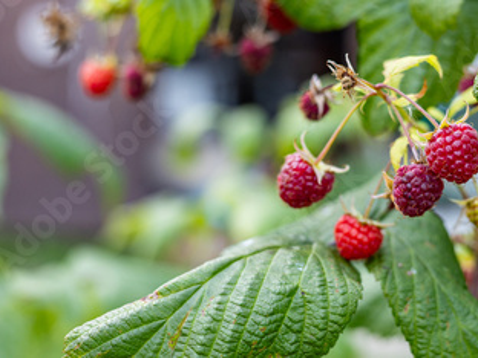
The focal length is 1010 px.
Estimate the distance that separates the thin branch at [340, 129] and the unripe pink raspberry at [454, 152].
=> about 36 mm
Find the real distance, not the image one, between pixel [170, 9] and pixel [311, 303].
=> about 142 mm
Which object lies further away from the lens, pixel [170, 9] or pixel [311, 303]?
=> pixel [170, 9]
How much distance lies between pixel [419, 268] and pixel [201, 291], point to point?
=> about 75 mm
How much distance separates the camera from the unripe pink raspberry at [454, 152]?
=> about 300 mm
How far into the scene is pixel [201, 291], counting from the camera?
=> about 324 mm
